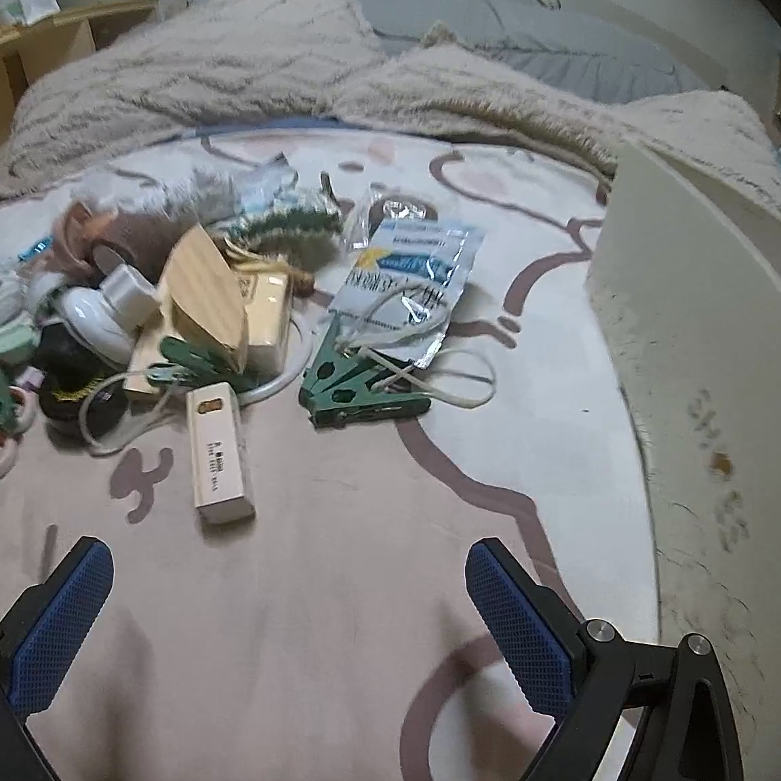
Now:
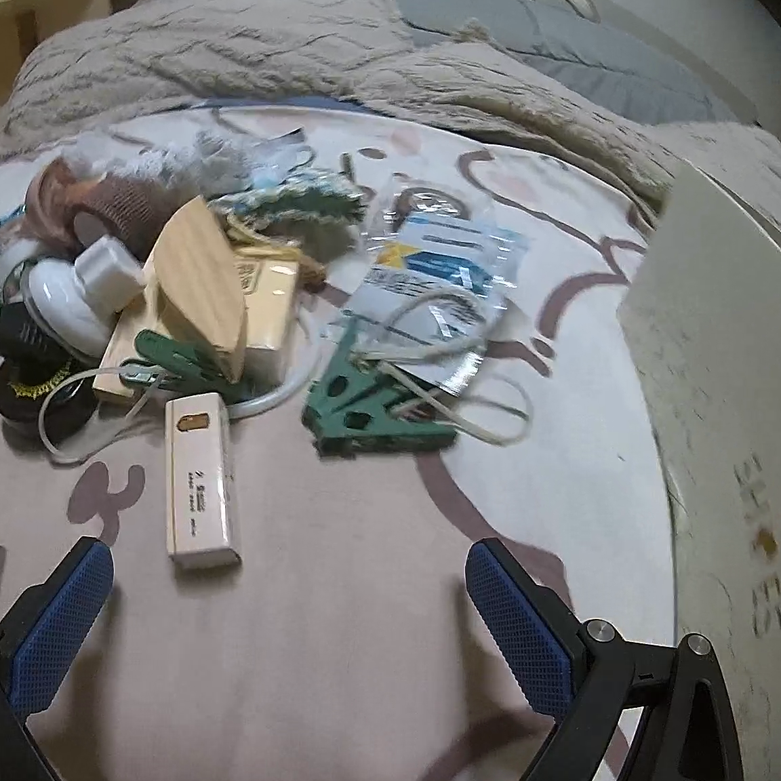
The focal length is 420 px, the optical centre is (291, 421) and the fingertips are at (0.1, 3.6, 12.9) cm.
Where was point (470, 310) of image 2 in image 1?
[434, 296]
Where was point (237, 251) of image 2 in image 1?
[235, 268]
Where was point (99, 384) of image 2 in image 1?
[129, 384]
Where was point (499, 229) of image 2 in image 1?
[461, 225]
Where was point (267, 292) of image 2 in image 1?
[263, 300]
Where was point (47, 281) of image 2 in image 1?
[79, 304]
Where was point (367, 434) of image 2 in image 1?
[353, 406]
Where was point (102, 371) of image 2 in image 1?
[131, 374]
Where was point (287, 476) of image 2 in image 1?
[289, 444]
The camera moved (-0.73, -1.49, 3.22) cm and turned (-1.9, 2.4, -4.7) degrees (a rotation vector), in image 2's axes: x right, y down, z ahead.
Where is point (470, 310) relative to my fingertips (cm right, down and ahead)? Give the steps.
Same point in image 1: (434, 296)
Lens distortion: too large to triangulate
Depth by eye ≈ 15.9 cm
Right of the camera ≈ 7.5 cm
Down from the camera ≈ -4.6 cm
From the fingertips = (right, down, depth) − fingertips = (7.5, -4.6, 15.9) − (0.1, 3.6, 12.9) = (7.4, -8.2, 3.0) cm
Is that point where the fingertips would close? no
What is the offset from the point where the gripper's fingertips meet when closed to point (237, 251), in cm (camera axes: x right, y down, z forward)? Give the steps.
Same point in image 1: (235, 268)
Lens distortion: small
With the camera's turn undone = (235, 268) rotated by (1.9, -2.4, 4.7) degrees = (230, 246)
Shift in x = 230 − 237 = -7 px, too small to triangulate
Depth by eye ≈ 17.5 cm
Right of the camera ≈ -2.4 cm
Down from the camera ≈ -7.6 cm
From the fingertips = (right, down, depth) − fingertips = (-2.4, -7.6, 17.5) − (0.1, 3.6, 12.9) = (-2.5, -11.2, 4.6) cm
Is that point where the fingertips would close? no
